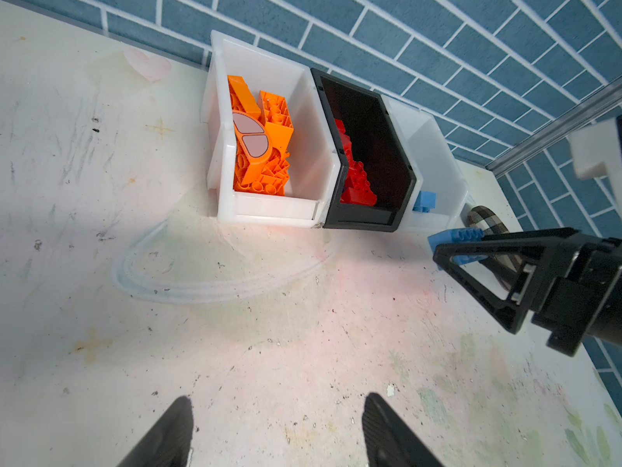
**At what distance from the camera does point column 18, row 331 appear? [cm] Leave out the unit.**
14.7

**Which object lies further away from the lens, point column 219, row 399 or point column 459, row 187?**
point column 459, row 187

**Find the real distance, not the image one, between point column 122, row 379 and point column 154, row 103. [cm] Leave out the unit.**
27.0

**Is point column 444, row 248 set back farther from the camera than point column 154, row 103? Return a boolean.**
false

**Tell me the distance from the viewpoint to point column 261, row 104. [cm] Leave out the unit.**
30.2

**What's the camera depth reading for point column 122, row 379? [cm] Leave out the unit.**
16.7

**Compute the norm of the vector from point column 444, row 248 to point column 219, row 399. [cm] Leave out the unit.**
21.7

